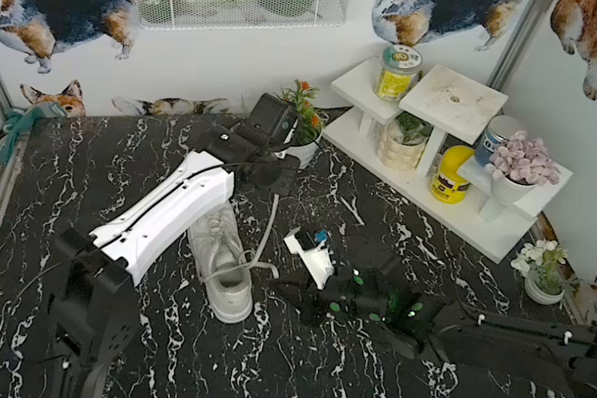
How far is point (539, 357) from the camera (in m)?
0.501
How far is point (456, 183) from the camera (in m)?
0.994
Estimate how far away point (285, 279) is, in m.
0.783
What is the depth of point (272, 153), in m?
0.779
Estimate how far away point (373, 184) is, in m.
1.104
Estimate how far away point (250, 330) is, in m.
0.895
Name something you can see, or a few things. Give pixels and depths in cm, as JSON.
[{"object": "cream bumpy pot plant", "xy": [400, 146], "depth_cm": 105.5}, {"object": "pink flowers white pot", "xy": [523, 162], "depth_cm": 80.4}, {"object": "blue white can", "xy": [498, 131], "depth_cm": 87.0}, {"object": "yellow round container", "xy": [446, 186], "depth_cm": 100.9}]
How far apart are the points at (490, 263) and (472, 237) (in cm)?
5.9
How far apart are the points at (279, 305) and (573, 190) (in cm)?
58.2
